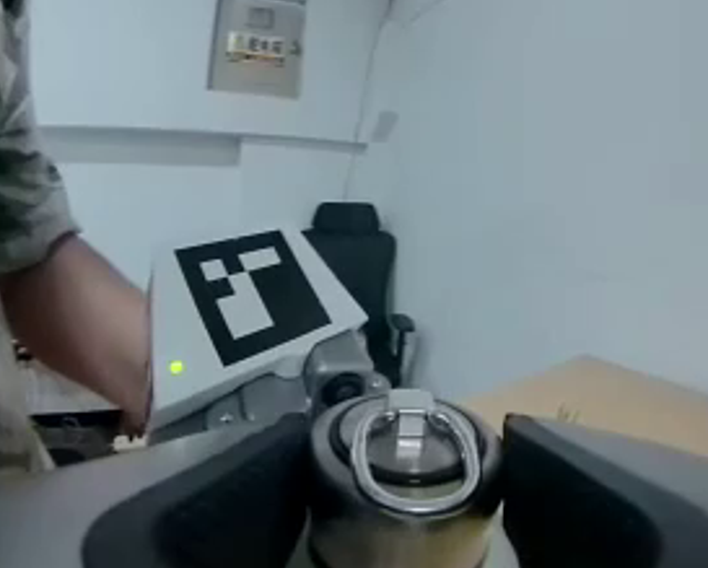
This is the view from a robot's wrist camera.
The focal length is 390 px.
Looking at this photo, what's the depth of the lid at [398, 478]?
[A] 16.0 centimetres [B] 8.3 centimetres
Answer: B
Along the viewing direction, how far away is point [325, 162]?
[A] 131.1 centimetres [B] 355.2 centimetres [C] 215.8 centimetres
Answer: C
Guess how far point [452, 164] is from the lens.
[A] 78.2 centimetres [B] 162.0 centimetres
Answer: B
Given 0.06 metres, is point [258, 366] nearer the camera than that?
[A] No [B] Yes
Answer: A
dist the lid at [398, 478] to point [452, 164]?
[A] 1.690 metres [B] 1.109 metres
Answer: A
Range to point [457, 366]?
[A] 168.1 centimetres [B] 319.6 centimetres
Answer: A
